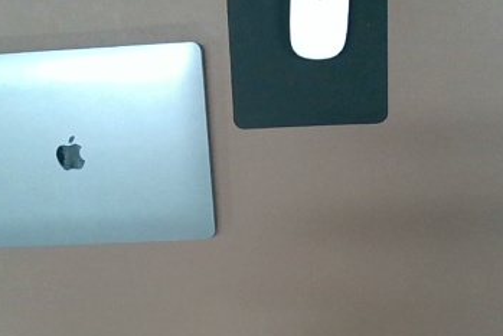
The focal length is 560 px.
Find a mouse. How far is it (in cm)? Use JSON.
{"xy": [317, 23], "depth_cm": 56.3}
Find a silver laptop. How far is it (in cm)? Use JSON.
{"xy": [65, 147], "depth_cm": 60.7}
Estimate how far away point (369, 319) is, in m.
0.650
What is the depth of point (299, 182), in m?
0.616
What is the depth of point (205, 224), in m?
0.624
